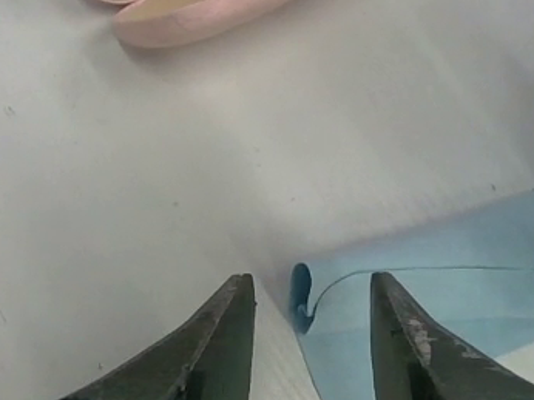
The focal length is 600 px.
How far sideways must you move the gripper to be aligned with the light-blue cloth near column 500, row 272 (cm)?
To line the gripper up with the light-blue cloth near column 500, row 272, it needs to move 7.3 centimetres right.
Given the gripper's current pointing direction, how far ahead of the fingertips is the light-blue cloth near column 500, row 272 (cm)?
In the pointing direction, the distance still to close between the jaws and the light-blue cloth near column 500, row 272 is 4.9 centimetres.
